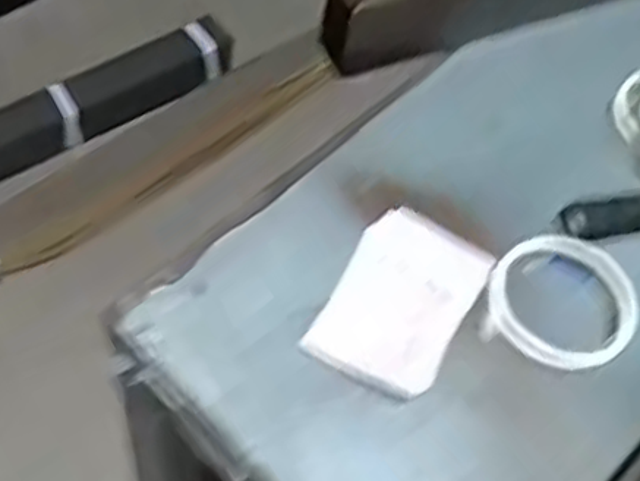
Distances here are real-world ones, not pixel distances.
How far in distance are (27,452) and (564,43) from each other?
1179 millimetres

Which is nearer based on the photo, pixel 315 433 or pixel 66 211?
pixel 315 433

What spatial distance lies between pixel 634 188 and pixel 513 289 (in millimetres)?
140

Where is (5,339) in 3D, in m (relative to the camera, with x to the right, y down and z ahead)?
(-0.547, 0.173, 1.554)

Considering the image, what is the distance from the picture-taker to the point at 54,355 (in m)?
1.579

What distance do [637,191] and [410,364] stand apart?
0.750 feet

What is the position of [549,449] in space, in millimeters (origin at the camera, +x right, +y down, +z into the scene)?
(140, 128, 580)

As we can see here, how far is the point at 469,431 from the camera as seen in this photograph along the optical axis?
0.580m

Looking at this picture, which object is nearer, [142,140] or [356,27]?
[356,27]

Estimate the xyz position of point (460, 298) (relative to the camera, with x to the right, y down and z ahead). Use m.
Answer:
(0.094, 0.039, 0.627)

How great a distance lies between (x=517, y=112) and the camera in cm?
70.0

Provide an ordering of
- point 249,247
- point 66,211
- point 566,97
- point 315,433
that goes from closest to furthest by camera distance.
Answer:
point 315,433 < point 249,247 < point 566,97 < point 66,211

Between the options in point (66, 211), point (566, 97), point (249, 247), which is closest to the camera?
point (249, 247)

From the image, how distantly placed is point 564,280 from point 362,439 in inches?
7.06

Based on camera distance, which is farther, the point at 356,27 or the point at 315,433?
the point at 356,27

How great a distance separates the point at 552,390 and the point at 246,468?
200 millimetres

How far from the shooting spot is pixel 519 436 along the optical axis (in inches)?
22.95

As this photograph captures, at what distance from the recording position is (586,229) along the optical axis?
0.672m

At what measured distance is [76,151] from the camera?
1684 mm

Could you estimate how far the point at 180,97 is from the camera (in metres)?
1.742

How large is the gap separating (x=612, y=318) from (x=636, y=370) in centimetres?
3.6

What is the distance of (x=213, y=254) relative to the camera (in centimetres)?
62.7

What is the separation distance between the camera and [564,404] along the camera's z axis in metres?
0.596
